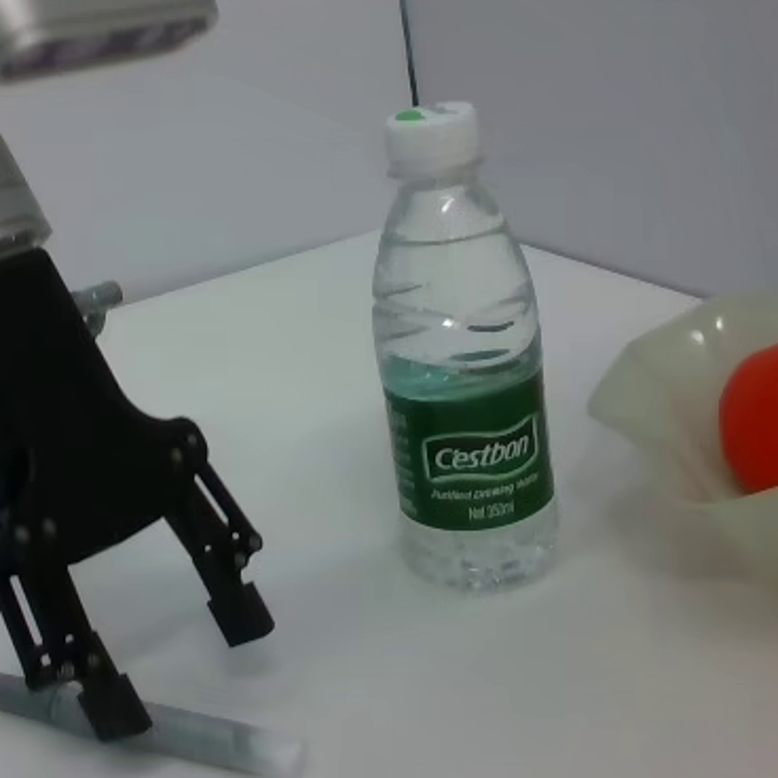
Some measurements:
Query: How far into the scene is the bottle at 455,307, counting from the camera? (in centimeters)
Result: 44.8
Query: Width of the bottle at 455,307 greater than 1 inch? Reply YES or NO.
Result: YES
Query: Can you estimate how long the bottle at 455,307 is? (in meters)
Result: 0.179
